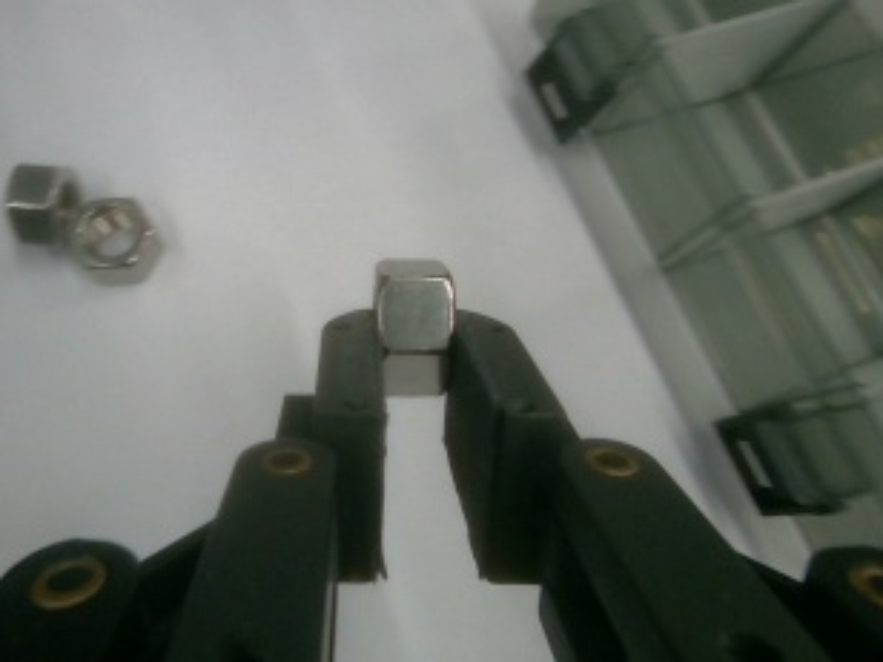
Q: Tell me the width of the shiny hexagonal nut at (113, 233) in the real world. (in cm)
A: 2.2
Q: Kindly provide the distance between the shiny hexagonal nut at (113, 233) and the large nut at (417, 296). (in cm)
A: 11.1
